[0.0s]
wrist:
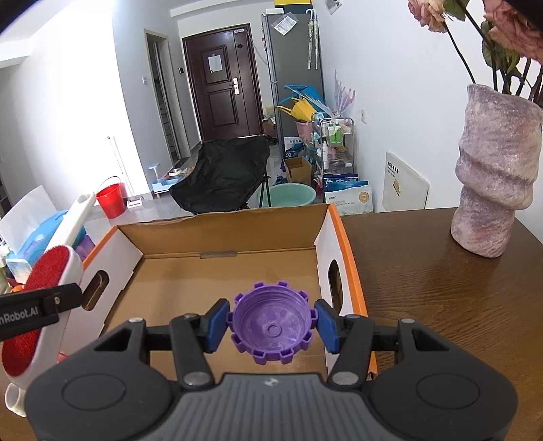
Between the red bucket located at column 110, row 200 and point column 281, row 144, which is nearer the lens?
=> Should be the red bucket located at column 110, row 200.
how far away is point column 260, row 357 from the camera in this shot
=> Close to 0.12 m.
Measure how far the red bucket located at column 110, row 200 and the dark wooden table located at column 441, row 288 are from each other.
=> Just about 2.82 m.
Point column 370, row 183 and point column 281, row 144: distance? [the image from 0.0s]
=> About 1.52 m apart.
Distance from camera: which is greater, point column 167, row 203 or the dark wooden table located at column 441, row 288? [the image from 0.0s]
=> That would be point column 167, row 203.
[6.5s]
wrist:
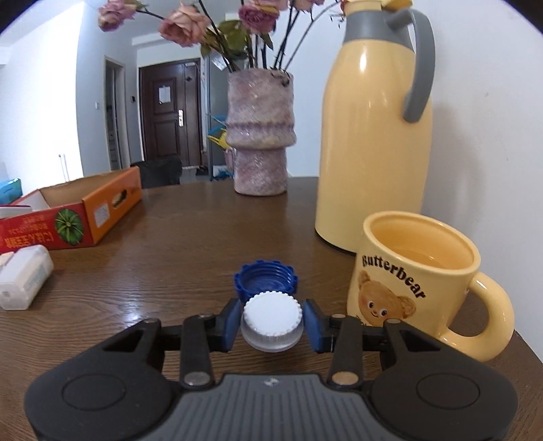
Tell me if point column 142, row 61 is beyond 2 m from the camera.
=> yes
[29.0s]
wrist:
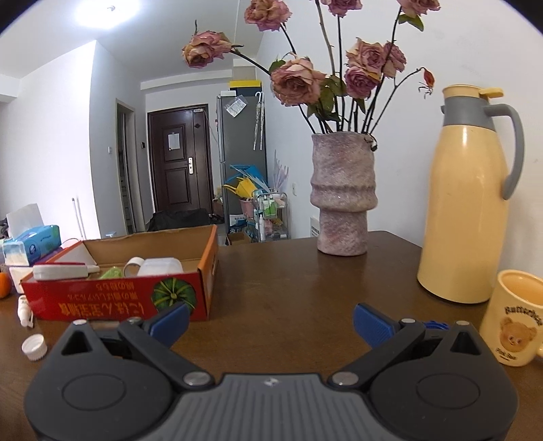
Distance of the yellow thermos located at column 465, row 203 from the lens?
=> Looks like 0.26 m.
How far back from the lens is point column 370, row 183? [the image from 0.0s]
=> The depth is 1.53 m.
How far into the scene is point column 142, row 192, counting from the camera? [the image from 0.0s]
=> The depth is 2.52 m.
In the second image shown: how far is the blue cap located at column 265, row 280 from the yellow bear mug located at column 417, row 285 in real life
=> ~0.13 m
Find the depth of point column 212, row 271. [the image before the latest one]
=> It's roughly 0.26 m from the lens.
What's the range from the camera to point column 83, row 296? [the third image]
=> Estimated at 0.27 m.
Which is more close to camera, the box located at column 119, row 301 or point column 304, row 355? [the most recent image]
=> It's point column 304, row 355.
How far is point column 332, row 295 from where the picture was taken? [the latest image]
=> About 0.36 m.
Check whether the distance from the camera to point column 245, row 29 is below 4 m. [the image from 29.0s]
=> yes
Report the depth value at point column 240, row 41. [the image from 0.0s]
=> Looks like 3.22 m.
